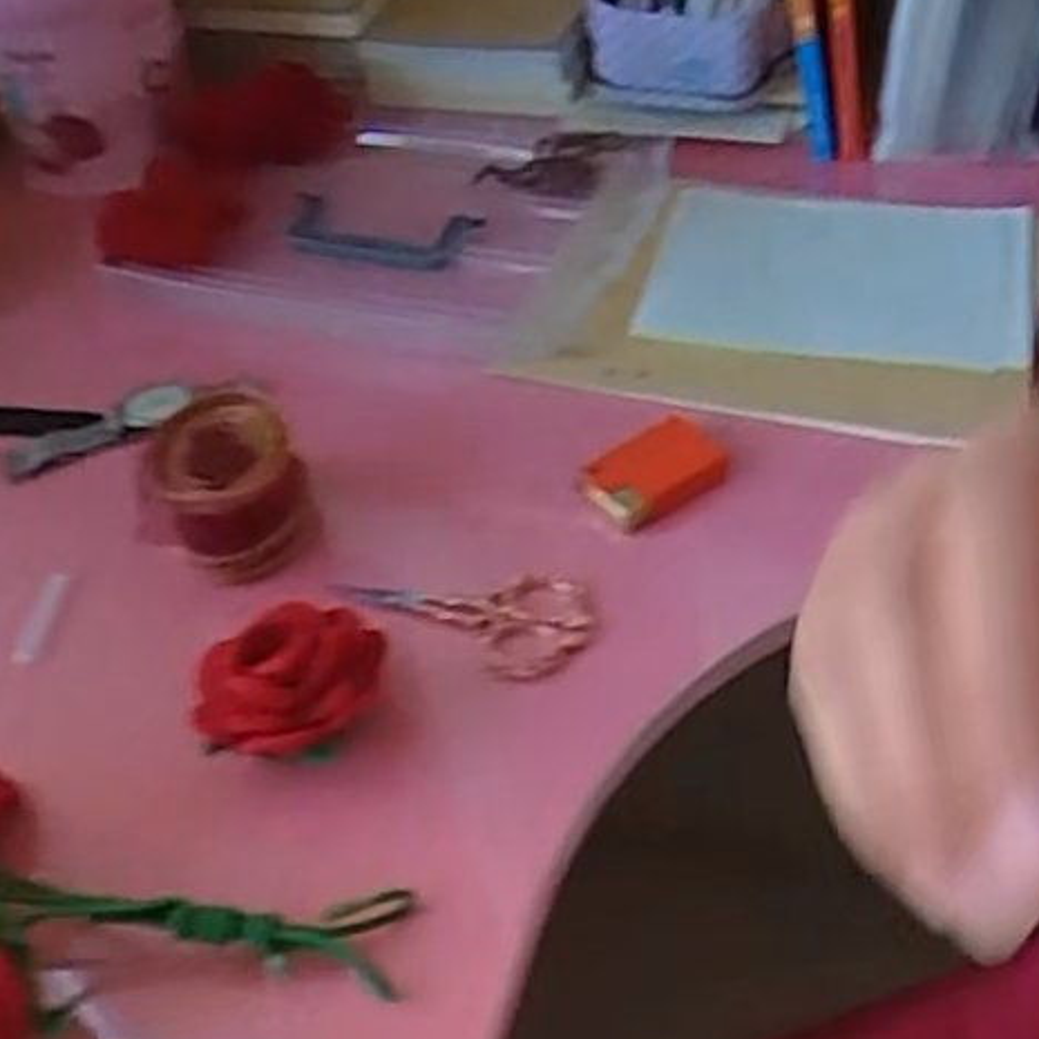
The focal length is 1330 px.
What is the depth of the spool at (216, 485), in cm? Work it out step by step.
Opposite edges: (229, 386), (229, 583)
Physical size: about 8.2 cm
Apparent size = 583 - 386 = 197 px
Depth = focal length * physical size / apparent size = 1330 * 8.2 / 197 = 55.4 cm
